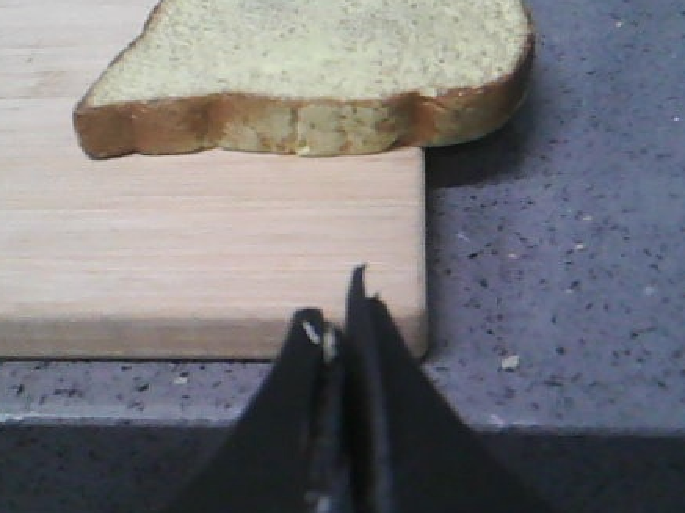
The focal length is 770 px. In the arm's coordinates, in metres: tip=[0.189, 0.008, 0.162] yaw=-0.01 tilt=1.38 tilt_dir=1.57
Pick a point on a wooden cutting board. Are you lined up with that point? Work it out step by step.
Wooden cutting board: pixel (68, 203)
Where the gripper would land, going straight down: below the image
Error right in the image ≈ -0.083 m
Error up in the image ≈ 0.104 m
Image right, in the arm's axes = (cos(yaw), sin(yaw)) = (cos(-0.01), sin(-0.01)) = (1.000, -0.010)
Image up, in the arm's axes = (-sin(yaw), cos(yaw)) = (0.010, 1.000)
Move = error right * image right + error up * image up = -0.083 * (1.000, -0.010) + 0.104 * (0.010, 1.000) = (-0.082, 0.105) m
New position = tip + move = (0.189, 0.008) + (-0.082, 0.105) = (0.107, 0.113) m
Distance to move = sqrt((-0.082)^2 + 0.105^2) = 0.133 m
Lined up (within 0.02 m)? 0.133 >= 0.02, so no
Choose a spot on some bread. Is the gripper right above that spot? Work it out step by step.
Bread: pixel (318, 54)
Where the gripper would land, going straight down: below the image
Error right in the image ≈ -0.008 m
Error up in the image ≈ 0.155 m
Image right, in the arm's axes = (cos(yaw), sin(yaw)) = (cos(-0.01), sin(-0.01)) = (1.000, -0.010)
Image up, in the arm's axes = (-sin(yaw), cos(yaw)) = (0.010, 1.000)
Move = error right * image right + error up * image up = -0.008 * (1.000, -0.010) + 0.155 * (0.010, 1.000) = (-0.006, 0.155) m
New position = tip + move = (0.189, 0.008) + (-0.006, 0.155) = (0.183, 0.163) m
Distance to move = sqrt((-0.006)^2 + 0.155^2) = 0.155 m
Lined up (within 0.02 m)? 0.155 >= 0.02, so no
